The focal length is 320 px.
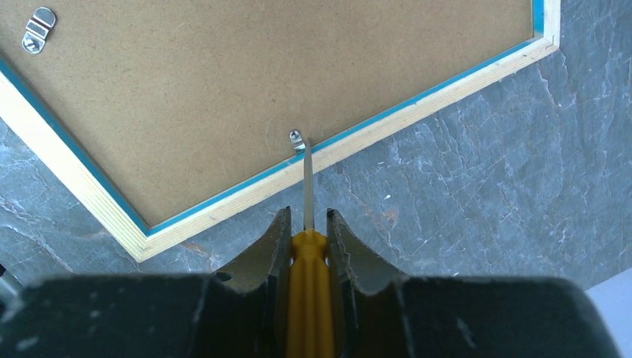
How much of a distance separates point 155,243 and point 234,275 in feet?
0.51

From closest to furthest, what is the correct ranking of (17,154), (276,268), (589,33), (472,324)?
(472,324) → (276,268) → (17,154) → (589,33)

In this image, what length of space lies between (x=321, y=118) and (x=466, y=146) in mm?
141

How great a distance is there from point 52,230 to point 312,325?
7.90 inches

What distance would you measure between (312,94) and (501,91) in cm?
16.6

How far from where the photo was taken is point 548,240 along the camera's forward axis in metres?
0.37

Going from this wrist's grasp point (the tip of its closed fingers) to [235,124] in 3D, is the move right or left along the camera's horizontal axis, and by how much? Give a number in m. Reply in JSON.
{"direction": "left", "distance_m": 0.048}

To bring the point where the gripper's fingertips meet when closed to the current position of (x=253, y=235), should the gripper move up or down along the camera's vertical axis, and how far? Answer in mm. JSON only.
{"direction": "down", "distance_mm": 26}

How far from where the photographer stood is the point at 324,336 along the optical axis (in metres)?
0.09

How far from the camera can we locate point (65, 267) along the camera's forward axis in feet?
0.71

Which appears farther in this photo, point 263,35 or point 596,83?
point 596,83

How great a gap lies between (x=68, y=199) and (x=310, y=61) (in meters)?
0.17

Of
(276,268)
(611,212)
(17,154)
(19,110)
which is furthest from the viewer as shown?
(611,212)

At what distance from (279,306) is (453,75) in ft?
0.71

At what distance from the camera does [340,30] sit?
0.638 feet

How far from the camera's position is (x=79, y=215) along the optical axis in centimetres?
20.4

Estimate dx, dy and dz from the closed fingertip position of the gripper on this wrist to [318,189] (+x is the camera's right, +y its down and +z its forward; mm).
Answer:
(5, -10, 99)

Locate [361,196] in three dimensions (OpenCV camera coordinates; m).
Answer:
(0.038, 0.013, 0.264)

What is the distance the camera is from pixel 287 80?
0.648ft

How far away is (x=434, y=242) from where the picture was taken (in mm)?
313

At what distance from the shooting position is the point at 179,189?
0.21 metres

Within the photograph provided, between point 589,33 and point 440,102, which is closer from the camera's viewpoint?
point 440,102

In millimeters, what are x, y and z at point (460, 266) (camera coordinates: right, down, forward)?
(155, 92, 340)

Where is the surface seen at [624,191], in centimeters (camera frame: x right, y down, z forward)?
(36.1, 1.3, 37.3)

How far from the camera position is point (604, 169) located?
34.5cm

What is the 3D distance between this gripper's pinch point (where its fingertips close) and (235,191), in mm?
79

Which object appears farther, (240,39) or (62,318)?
(240,39)
